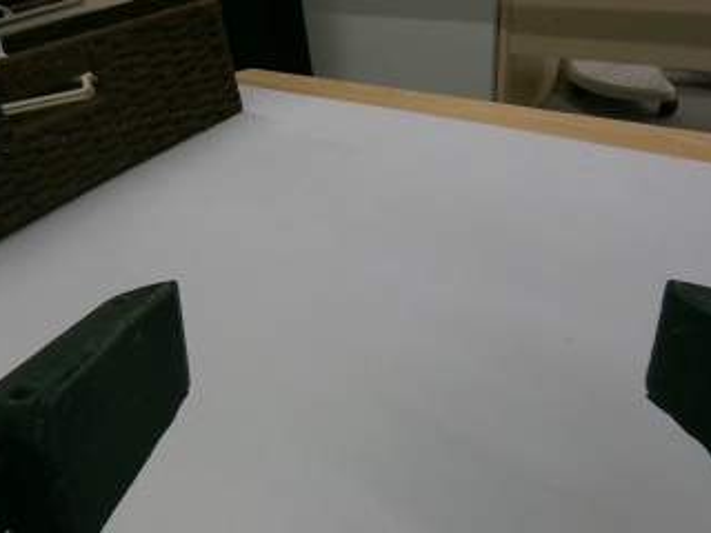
The spot at [543, 192] is at a depth of 35.9 cm.
The spot at [501, 405] is at a depth of 23.1 cm.
The spot at [649, 458] is at a depth of 20.0 cm.
The spot at [496, 276] is at a depth of 29.8 cm.
The spot at [194, 365] is at a depth of 27.6 cm.
The spot at [678, 83] is at a depth of 182.5 cm.
